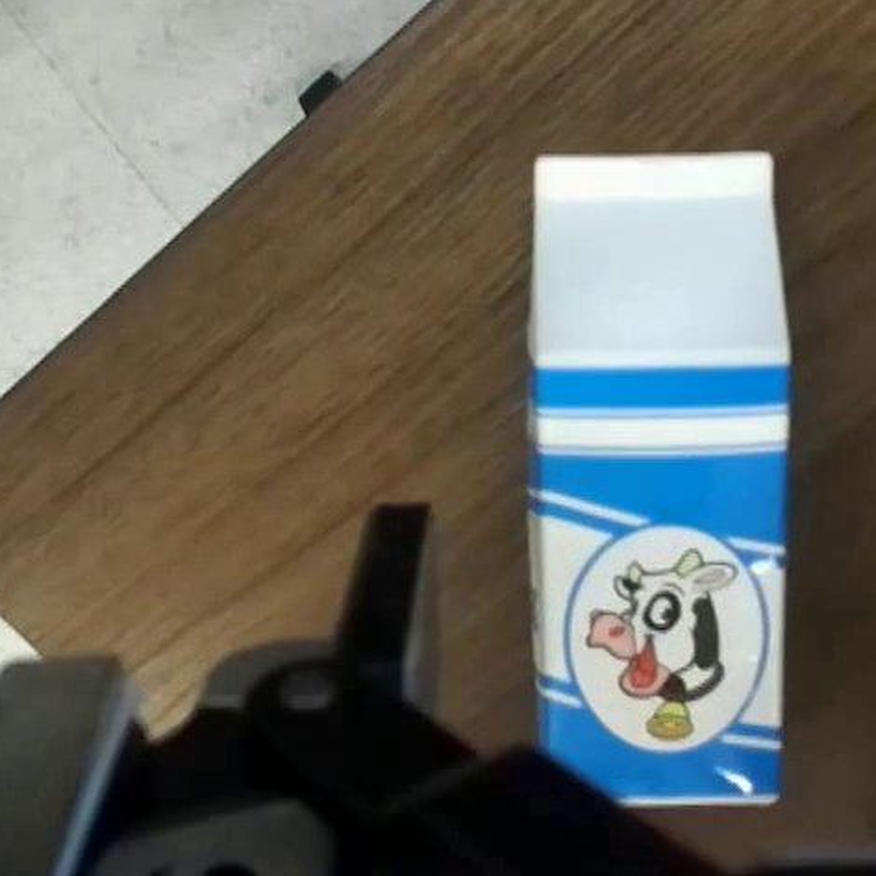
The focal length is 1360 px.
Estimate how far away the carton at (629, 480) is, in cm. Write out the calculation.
Actual span ~ 3.9 cm
Edge pixels: (530, 480), (788, 480)
Span in the image = 788 - 530 = 258 px
Depth = focal length * actual span / span in the image = 1360 * 3.9 / 258 = 20.6 cm
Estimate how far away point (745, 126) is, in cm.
23.9
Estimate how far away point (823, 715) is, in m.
0.27
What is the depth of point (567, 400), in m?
0.20
